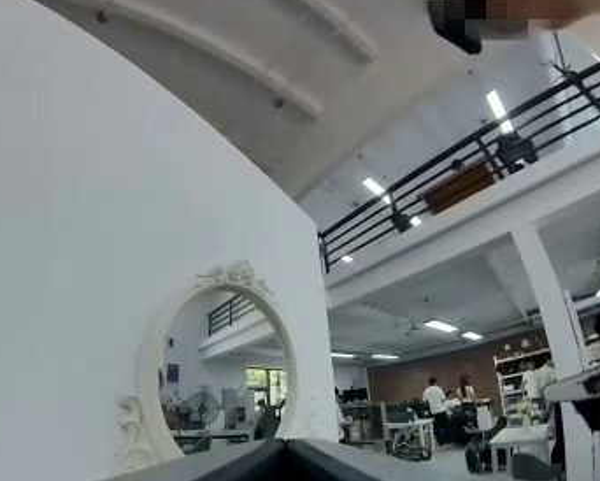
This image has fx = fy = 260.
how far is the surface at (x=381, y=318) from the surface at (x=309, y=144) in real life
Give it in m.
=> 3.662 m
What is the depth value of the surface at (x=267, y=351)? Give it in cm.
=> 83.8 cm
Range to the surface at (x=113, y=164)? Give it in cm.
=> 75.9 cm
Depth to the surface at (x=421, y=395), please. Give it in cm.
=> 523.5 cm
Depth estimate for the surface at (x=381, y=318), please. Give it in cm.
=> 445.1 cm
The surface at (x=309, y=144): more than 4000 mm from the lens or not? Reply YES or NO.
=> YES
